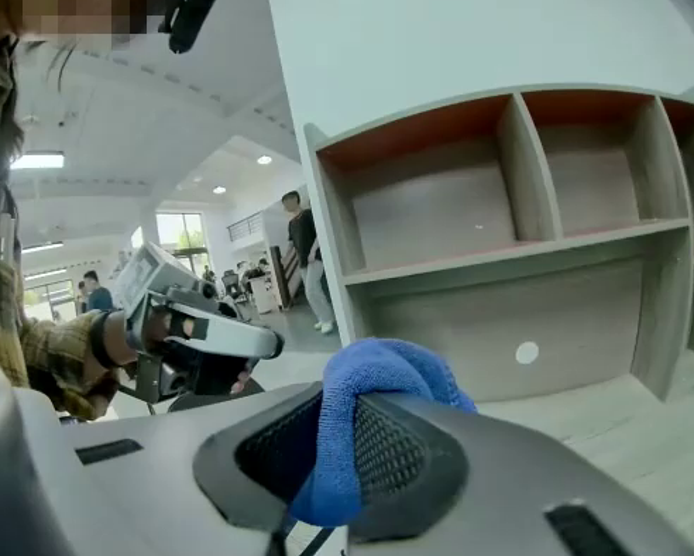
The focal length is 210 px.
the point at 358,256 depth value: 0.40 m
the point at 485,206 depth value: 0.34 m
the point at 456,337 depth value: 0.40 m
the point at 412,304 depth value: 0.42 m
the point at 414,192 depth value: 0.38 m
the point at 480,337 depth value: 0.38 m
